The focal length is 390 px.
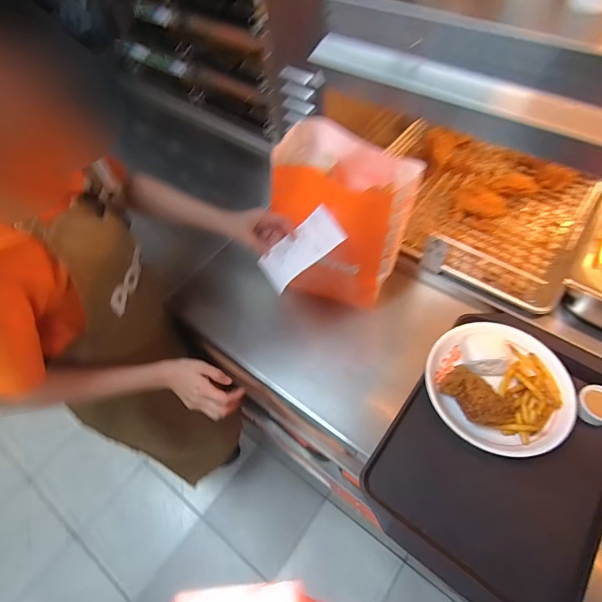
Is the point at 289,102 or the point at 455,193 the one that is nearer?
the point at 289,102

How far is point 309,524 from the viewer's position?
1.25 metres

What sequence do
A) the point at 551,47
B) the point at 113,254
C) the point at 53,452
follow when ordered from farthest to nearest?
the point at 53,452 → the point at 113,254 → the point at 551,47

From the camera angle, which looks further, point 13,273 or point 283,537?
point 283,537

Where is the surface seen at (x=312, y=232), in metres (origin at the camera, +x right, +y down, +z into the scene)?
(0.018, -0.106, 0.605)

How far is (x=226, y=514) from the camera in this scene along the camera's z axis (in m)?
1.31

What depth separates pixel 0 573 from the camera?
1.17m

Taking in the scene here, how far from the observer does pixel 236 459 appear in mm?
1386

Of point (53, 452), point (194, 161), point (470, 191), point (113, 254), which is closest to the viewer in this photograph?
point (113, 254)

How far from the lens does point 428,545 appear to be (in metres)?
0.52

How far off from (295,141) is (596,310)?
57.6 centimetres

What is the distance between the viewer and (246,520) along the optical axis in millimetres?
1295

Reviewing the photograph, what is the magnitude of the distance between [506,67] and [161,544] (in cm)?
150.2

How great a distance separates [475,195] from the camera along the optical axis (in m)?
0.81

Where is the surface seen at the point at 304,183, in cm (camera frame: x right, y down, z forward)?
(0.6, -17.8, 59.3)

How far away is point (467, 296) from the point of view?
29.32 inches

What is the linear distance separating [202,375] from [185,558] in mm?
955

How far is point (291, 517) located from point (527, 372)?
94.2cm

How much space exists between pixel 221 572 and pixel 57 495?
611 millimetres

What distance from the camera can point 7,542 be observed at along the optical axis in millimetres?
1225

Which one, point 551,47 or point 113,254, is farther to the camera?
point 113,254

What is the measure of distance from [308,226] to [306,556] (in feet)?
3.59

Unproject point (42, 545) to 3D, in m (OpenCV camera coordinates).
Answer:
(-0.816, 0.770, 1.234)
